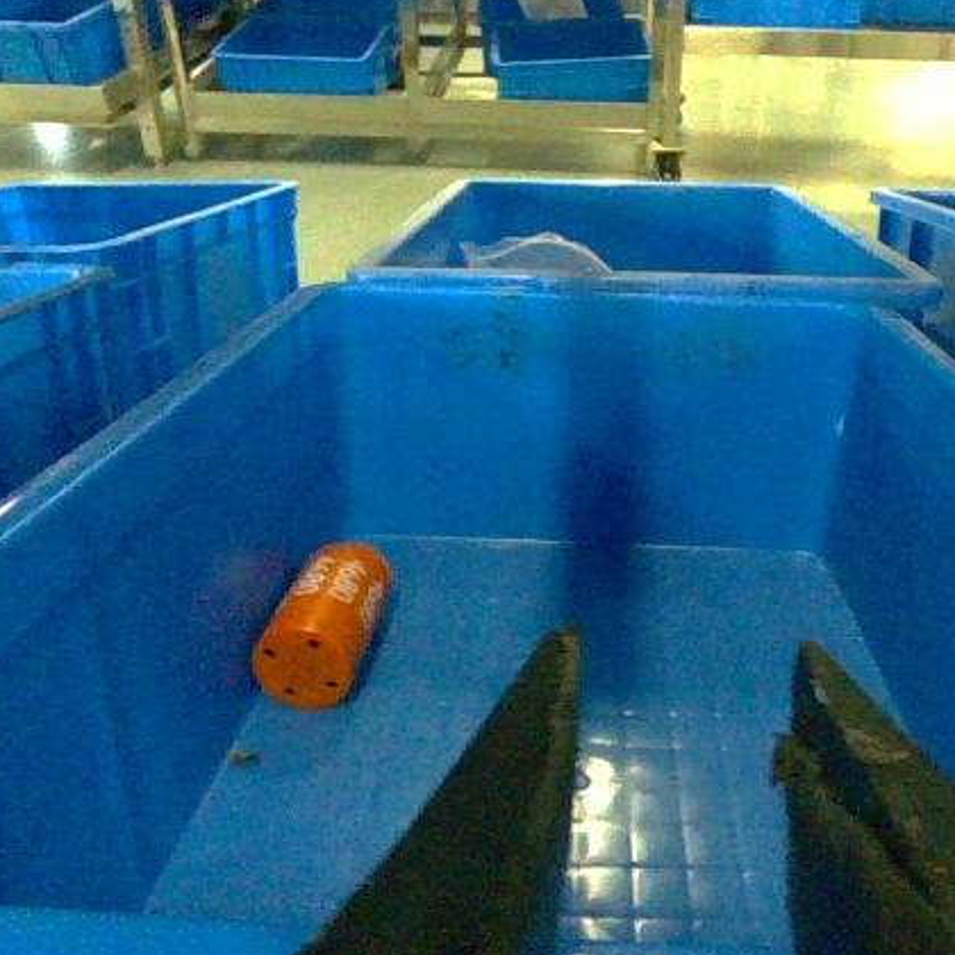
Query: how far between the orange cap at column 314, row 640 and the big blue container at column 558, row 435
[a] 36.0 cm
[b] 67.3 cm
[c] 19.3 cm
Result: [c] 19.3 cm
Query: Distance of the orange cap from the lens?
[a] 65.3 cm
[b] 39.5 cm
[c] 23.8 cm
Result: [b] 39.5 cm
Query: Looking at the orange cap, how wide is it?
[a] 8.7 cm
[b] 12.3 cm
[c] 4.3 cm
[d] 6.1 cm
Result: [c] 4.3 cm
